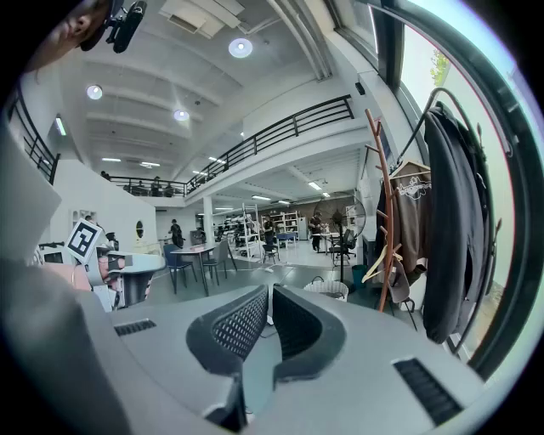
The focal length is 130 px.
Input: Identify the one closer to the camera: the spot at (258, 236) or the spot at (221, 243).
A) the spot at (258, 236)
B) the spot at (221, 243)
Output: B
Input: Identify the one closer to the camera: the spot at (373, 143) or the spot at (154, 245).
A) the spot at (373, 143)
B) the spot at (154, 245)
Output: A
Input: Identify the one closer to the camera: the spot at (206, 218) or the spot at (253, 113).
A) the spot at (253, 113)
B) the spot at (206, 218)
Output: A
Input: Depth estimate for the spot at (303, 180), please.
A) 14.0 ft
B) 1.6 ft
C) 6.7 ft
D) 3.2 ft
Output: A
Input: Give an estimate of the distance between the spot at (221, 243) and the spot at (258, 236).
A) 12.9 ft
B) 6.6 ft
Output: B
